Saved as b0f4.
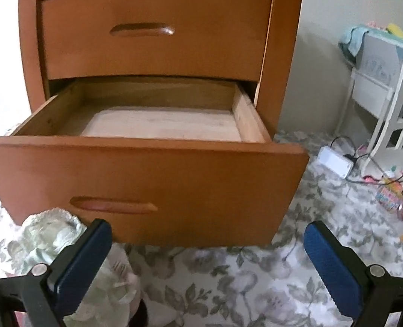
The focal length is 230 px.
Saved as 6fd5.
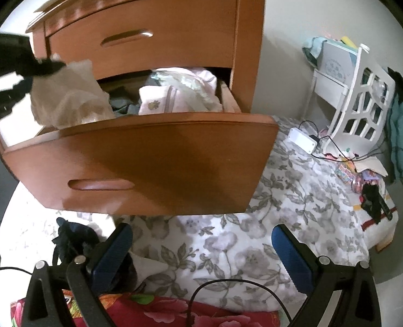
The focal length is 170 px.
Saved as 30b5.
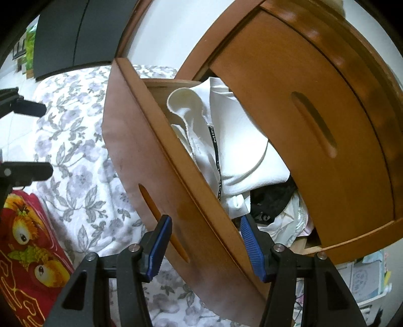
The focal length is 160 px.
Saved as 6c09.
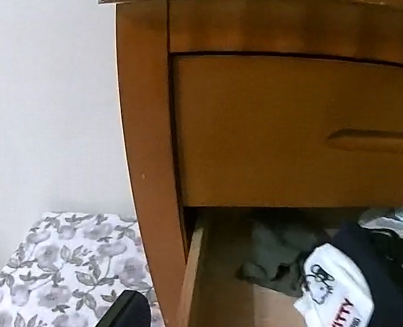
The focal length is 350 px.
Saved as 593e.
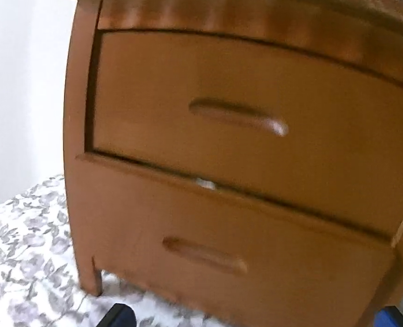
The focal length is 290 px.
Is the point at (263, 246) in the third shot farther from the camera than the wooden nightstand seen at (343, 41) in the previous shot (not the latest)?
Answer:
No.
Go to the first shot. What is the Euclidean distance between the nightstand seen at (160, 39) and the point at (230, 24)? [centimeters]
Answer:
Approx. 10.7 cm.
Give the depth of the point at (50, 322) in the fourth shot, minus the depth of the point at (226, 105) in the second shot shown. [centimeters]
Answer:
28.3 cm.
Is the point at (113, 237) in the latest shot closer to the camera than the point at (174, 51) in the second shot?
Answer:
No.
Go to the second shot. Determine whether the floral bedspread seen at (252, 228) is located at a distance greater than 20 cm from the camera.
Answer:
Yes.
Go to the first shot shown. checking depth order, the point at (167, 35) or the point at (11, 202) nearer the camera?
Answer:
The point at (11, 202).
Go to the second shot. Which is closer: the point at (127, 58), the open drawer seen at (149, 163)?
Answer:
The open drawer seen at (149, 163).
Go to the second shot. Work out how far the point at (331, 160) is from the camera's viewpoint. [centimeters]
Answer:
Approx. 50.9 cm.
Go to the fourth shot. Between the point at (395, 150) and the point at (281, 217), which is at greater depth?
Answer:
The point at (281, 217).
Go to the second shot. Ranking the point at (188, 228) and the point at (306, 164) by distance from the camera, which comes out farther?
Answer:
The point at (306, 164).
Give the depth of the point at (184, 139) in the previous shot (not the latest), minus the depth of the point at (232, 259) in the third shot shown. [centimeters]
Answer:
23.4 cm.
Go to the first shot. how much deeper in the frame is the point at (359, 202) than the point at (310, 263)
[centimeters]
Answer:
Approx. 13.4 cm.
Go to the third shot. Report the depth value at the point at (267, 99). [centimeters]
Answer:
Approx. 19.2 cm.
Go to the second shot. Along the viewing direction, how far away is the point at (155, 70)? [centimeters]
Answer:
Approx. 27.3 cm.
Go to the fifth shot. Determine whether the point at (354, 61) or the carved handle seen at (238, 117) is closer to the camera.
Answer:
The point at (354, 61).
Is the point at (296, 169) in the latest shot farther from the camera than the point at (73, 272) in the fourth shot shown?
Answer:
No.
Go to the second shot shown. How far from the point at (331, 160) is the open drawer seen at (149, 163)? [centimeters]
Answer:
Approx. 66.2 cm.
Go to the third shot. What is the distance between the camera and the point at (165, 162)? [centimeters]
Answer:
Approx. 10.5 cm.
